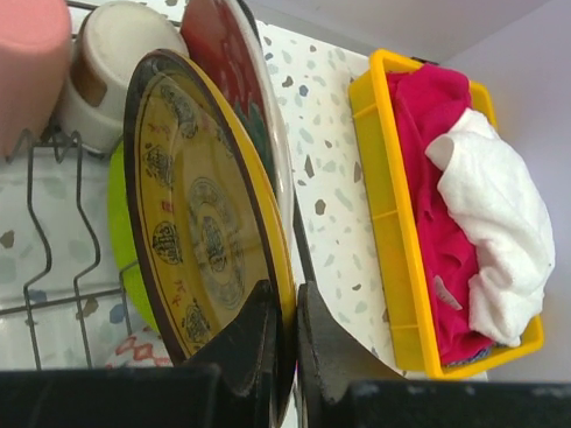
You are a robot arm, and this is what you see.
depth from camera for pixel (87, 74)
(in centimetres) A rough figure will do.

Roughly 28cm.

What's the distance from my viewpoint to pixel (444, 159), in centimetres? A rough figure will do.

Roughly 47cm.

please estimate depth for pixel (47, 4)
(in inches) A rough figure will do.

Roughly 9in.

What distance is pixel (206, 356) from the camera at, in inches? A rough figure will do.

Roughly 3in.

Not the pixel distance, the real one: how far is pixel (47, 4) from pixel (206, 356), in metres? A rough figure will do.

Roughly 0.23m.

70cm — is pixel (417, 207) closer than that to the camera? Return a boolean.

True

